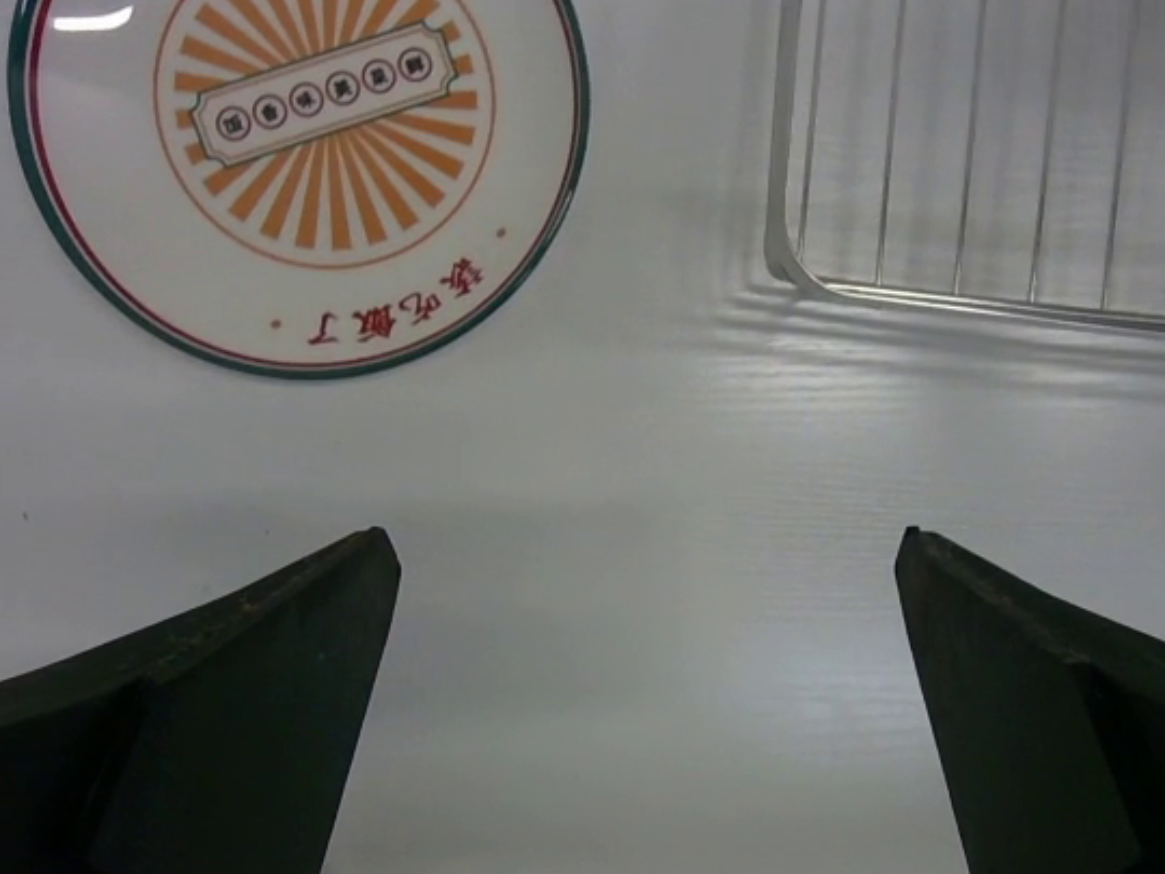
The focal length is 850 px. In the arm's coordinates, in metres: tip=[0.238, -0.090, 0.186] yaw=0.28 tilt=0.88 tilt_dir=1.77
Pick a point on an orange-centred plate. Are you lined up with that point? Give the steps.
Orange-centred plate: pixel (300, 132)
Going straight down, the gripper lands at: (619, 495)
Error right in the picture ≈ -0.118 m
Error up in the picture ≈ 0.137 m
Picture right, in the arm's axes = (cos(yaw), sin(yaw)) = (cos(0.28), sin(0.28)) = (0.961, 0.276)
Picture up, in the arm's axes = (-sin(yaw), cos(yaw)) = (-0.276, 0.961)
Move = error right × picture right + error up × picture up = -0.118 × (0.961, 0.276) + 0.137 × (-0.276, 0.961) = (-0.151, 0.099) m
New position = tip + move = (0.238, -0.090) + (-0.151, 0.099) = (0.087, 0.009) m
Length of the move = √((-0.151)² + 0.099²) = 0.181 m
Lined up (within 0.02 m)? 0.181 ≥ 0.02, so no
